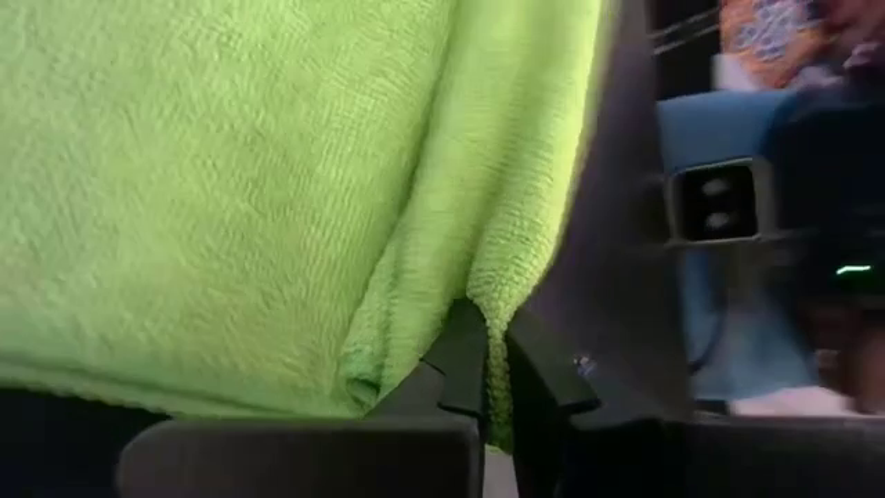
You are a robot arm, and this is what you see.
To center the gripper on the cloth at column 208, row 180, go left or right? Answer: left
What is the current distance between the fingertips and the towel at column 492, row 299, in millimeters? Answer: 16 millimeters
